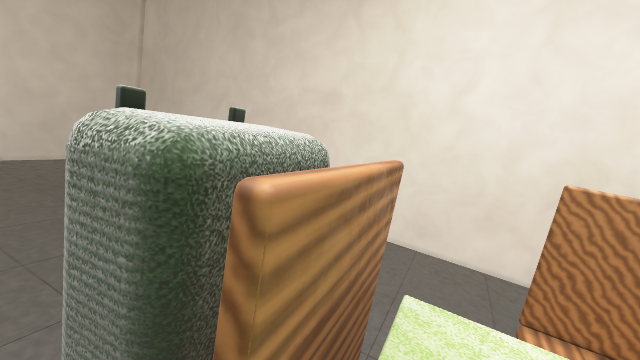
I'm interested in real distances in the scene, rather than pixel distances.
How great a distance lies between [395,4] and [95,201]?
3094 mm

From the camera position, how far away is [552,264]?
3.109 ft

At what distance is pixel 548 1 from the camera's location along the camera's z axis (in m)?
2.267

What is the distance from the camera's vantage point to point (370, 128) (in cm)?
296.4

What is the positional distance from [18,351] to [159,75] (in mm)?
4003

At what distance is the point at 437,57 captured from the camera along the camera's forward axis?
8.662 feet

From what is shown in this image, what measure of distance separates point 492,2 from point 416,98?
0.935 metres

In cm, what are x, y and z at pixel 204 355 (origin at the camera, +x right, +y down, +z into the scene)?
(-16.0, 24.2, 40.4)

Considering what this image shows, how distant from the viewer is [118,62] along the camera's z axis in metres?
4.137

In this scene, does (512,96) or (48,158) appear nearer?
(512,96)

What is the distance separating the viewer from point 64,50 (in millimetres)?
3580

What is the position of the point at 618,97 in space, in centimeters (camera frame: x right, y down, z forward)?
(218.3, -60.3, 214.1)

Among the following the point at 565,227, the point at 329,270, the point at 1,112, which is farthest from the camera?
the point at 1,112

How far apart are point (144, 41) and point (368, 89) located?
11.702ft

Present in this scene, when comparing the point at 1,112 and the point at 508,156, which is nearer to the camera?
the point at 508,156

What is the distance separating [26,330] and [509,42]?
3471 mm

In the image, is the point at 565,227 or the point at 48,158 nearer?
the point at 565,227

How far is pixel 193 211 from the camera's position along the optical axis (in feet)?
1.091

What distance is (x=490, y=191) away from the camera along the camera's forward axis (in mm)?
2550

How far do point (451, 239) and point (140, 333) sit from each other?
2802 millimetres

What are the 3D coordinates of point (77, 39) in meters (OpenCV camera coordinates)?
(-3.037, -1.759, 3.667)

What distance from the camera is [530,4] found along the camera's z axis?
7.602 feet

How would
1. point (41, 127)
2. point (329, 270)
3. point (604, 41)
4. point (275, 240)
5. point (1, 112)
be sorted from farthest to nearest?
point (41, 127) → point (1, 112) → point (604, 41) → point (329, 270) → point (275, 240)
